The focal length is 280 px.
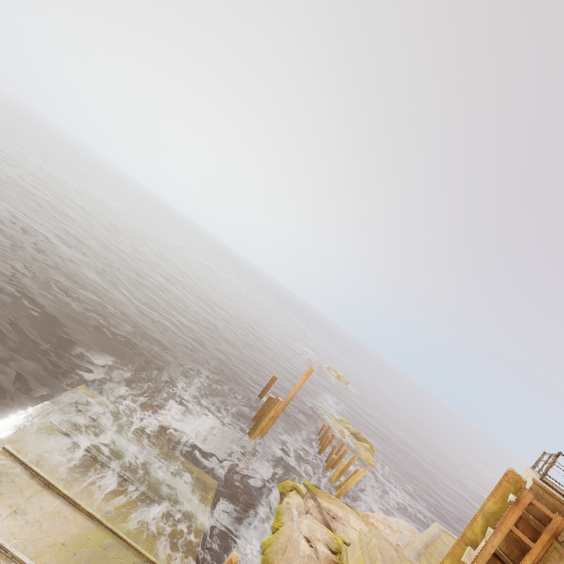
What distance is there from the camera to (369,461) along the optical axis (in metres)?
24.2

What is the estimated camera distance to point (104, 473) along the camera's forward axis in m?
9.13

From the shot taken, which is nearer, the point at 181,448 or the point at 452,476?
the point at 181,448

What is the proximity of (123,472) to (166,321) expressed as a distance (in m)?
17.8

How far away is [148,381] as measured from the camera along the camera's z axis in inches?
648

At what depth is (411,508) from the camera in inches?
952

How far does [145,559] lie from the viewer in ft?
25.2

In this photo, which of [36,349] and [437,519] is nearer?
[36,349]

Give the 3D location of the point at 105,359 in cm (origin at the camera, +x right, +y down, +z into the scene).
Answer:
(-981, 433, 1566)

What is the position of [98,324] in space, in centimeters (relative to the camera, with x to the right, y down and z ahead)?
(-1196, 278, 1836)

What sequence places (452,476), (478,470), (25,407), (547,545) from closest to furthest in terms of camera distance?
(547,545) < (25,407) < (452,476) < (478,470)

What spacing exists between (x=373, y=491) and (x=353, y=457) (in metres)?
7.56

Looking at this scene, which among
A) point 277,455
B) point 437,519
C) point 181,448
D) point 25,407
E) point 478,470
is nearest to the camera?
point 25,407

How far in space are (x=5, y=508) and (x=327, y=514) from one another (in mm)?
11493

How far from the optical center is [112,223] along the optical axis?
50.7 meters

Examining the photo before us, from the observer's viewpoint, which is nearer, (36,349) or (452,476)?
(36,349)

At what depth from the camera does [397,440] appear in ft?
139

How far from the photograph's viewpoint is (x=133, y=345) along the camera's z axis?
18812 mm

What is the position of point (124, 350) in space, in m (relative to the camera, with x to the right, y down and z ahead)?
(-9.87, 4.28, 17.69)

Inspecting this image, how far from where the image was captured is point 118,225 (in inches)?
2083

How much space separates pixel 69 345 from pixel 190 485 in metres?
9.69

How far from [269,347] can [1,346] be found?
33187mm

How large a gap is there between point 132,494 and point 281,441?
41.8 feet
